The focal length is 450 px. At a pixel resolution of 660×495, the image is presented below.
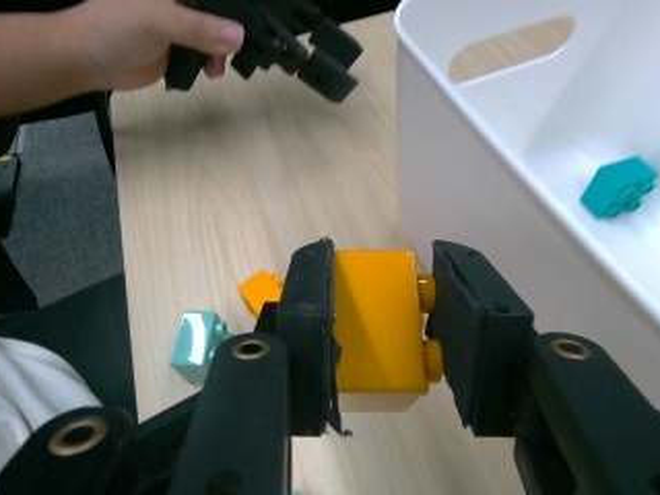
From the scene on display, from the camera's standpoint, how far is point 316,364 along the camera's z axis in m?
0.075

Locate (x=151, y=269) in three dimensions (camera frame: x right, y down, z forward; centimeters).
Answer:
(-12.2, 1.5, 31.1)

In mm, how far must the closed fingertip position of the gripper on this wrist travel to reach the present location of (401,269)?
12

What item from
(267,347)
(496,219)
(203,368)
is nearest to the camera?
(267,347)

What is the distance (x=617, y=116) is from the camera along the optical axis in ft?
0.952

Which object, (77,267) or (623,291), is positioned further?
(77,267)

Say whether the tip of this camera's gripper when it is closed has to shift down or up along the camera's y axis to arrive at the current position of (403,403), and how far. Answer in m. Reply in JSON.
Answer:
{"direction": "down", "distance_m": 0.027}

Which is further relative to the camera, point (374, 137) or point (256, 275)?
point (374, 137)

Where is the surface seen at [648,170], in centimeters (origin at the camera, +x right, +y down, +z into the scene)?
(20.0, -4.8, 27.3)

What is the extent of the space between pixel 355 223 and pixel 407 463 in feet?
0.517

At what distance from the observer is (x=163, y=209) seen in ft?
1.125

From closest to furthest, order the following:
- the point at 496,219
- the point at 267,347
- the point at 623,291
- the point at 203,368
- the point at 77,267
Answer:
the point at 267,347, the point at 623,291, the point at 496,219, the point at 203,368, the point at 77,267

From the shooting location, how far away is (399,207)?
28.4cm

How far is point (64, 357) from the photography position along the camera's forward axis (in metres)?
0.348

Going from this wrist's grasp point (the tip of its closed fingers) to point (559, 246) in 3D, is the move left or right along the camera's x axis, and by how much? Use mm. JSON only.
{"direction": "right", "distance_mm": 55}

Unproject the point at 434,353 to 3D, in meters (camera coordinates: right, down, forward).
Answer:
(0.022, 0.022, 0.093)

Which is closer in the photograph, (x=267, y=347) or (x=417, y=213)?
(x=267, y=347)

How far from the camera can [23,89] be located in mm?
311

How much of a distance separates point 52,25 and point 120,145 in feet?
0.363

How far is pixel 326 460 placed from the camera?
0.756 feet

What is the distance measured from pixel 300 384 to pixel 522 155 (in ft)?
0.984

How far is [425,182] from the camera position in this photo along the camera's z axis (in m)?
0.218

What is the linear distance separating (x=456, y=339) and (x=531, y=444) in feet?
0.070

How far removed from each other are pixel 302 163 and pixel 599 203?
0.701ft

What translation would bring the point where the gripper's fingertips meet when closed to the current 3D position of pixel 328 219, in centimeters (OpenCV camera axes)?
(-1.3, -2.6, 21.0)

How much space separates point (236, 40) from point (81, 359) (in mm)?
261

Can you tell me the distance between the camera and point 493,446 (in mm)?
226
